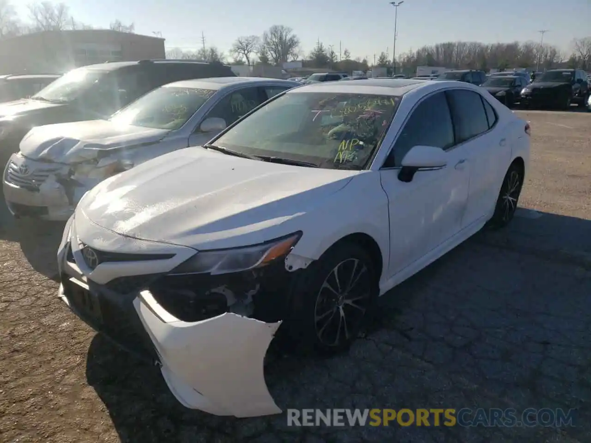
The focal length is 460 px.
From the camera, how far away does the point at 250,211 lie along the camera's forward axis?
2.42 metres

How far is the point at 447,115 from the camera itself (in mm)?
3826

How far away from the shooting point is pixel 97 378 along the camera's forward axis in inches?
107

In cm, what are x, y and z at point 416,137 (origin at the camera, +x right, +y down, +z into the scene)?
(89, -62, 337)

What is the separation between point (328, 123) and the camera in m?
3.48

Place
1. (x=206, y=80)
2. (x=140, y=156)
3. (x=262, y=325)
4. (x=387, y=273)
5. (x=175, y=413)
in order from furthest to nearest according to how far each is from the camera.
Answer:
(x=206, y=80)
(x=140, y=156)
(x=387, y=273)
(x=175, y=413)
(x=262, y=325)

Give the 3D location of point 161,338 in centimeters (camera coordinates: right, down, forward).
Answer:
(-60, 52, 205)

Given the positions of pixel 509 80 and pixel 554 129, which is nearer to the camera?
pixel 554 129

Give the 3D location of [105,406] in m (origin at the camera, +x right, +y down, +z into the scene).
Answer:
(-1.04, 1.01, 2.50)

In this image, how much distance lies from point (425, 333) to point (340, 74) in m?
27.9

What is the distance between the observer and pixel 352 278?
2.77m

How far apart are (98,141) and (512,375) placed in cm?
427

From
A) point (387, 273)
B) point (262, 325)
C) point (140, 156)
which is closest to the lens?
point (262, 325)

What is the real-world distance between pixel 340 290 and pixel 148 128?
3.62 metres

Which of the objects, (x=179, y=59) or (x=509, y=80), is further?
(x=509, y=80)

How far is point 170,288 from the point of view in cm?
221

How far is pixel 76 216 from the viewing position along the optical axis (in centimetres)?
283

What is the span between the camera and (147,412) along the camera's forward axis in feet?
8.04

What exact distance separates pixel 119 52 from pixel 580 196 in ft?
152

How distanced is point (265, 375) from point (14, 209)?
11.8 feet

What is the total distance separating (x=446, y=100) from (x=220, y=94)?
112 inches

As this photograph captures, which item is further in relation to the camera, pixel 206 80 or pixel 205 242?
pixel 206 80

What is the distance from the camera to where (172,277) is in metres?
2.20
